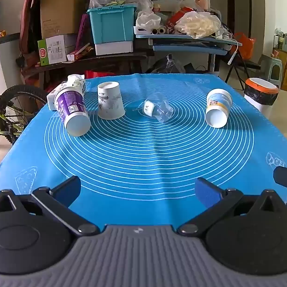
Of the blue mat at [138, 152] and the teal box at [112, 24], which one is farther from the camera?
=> teal box
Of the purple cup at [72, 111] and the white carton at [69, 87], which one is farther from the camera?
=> white carton
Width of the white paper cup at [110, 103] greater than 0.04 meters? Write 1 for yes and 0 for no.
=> 1
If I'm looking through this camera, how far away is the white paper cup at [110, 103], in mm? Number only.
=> 380
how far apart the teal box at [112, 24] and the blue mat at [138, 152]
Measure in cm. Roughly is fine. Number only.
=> 100
